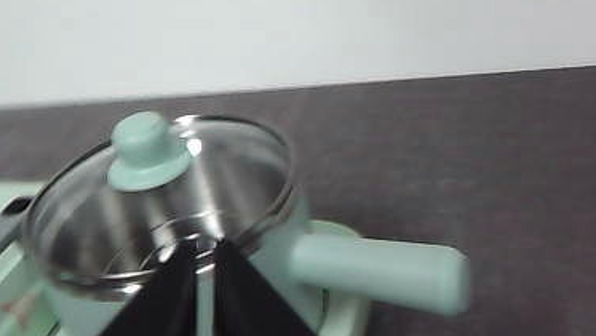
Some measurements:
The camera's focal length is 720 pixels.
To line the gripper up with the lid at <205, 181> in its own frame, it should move 0.2 centimetres to the right and 14.1 centimetres down.
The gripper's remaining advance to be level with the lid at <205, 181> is 29.2 centimetres.
